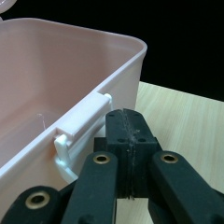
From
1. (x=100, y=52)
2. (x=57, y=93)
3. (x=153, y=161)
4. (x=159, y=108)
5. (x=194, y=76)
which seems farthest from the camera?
(x=194, y=76)

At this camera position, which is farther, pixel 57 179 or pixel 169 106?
pixel 169 106

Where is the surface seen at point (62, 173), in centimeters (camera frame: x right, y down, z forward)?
(-1.9, 2.4, 7.9)

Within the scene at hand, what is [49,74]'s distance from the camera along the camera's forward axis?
0.255 m

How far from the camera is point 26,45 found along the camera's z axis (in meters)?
0.237

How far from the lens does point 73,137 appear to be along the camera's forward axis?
8.6 centimetres

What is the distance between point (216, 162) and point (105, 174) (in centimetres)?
22.0

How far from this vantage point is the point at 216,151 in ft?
0.826

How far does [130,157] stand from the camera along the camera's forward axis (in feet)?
0.252

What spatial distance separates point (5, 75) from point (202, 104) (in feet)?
0.946

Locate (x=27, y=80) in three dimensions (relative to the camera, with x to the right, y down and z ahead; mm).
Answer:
(-111, -41, 262)

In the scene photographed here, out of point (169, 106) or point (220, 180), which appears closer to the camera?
point (220, 180)

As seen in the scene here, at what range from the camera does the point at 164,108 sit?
316mm

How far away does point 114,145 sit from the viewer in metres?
0.076

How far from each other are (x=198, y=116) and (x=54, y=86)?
0.696ft

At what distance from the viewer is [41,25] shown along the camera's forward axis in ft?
0.717

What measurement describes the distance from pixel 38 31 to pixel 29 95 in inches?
3.53
